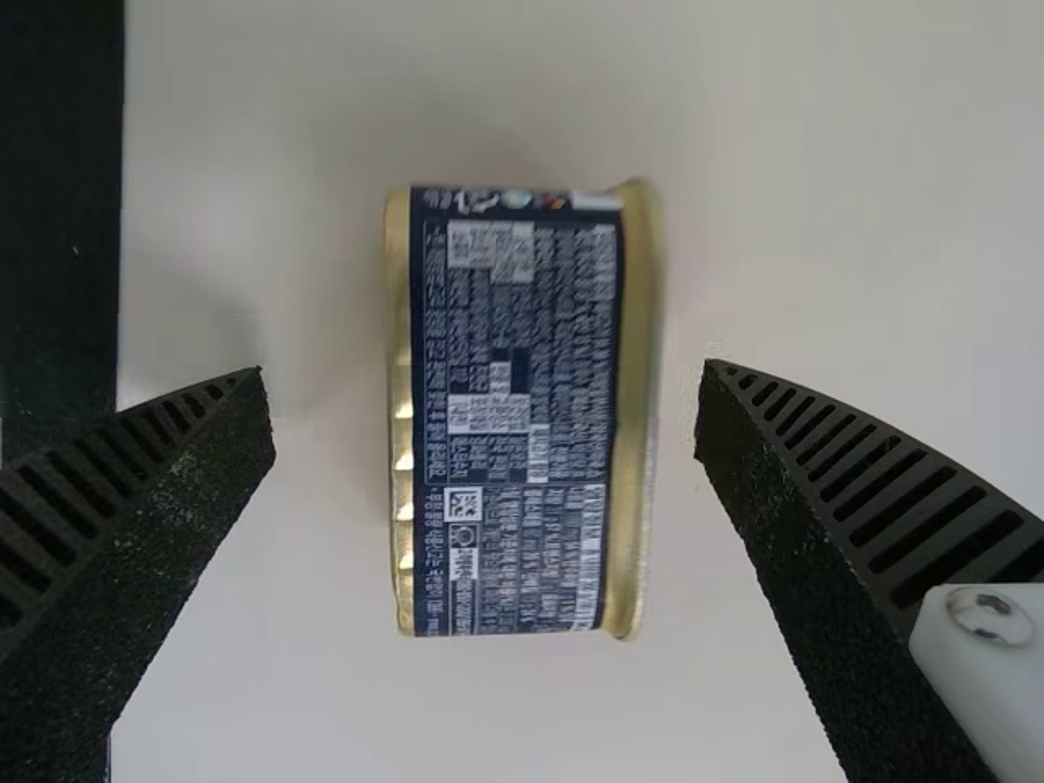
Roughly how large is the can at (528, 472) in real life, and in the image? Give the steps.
Actual size: about 8.8 cm
Edges: (522, 189), (532, 632)
Apparent size = sqrt((532 - 522)^2 + (632 - 189)^2) = 443 px
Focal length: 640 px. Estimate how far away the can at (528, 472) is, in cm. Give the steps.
Distance = focal length * actual size / apparent size = 640 * 8.8 / 443 = 12.7 cm
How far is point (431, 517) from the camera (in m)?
0.123
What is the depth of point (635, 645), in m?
0.206
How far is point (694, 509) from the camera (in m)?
0.199
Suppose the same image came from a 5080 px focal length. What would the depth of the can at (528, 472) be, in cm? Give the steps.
Distance = focal length * actual size / apparent size = 5080 * 8.8 / 443 = 100.9 cm
